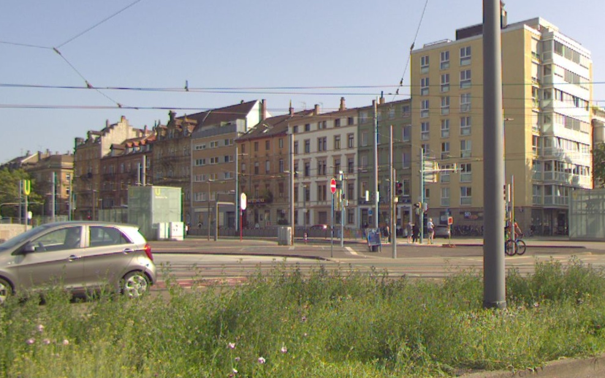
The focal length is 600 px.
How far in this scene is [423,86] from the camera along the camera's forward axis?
76059 mm

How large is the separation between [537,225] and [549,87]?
15523 millimetres

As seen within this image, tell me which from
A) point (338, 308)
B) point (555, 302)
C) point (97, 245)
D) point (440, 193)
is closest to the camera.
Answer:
point (338, 308)

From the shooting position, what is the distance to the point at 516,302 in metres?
7.68

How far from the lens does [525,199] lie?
218 feet

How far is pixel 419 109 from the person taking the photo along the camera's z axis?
76.4 meters

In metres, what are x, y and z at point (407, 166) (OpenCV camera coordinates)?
(13.64, -2.71, 77.24)

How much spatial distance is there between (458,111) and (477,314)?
6750cm

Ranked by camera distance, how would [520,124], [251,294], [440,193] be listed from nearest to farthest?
[251,294], [520,124], [440,193]

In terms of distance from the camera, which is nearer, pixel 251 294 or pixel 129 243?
pixel 251 294

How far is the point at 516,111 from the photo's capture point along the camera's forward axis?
218 ft

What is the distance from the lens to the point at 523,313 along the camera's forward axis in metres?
6.61

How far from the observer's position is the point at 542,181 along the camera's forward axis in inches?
2712

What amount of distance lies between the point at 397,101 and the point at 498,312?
2904 inches

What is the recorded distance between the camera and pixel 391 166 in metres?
78.9

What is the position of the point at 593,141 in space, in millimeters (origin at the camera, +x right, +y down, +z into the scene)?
(32495, -5090, 65110)

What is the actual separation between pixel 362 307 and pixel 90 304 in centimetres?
292

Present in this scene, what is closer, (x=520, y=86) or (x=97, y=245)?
(x=97, y=245)

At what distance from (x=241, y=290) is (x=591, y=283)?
573cm

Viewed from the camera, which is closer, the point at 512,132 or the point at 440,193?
the point at 512,132

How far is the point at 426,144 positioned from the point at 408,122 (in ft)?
13.0

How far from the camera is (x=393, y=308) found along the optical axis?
6474 mm

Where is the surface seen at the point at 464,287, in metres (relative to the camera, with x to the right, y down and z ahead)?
(2.36, 1.37, 8.56)
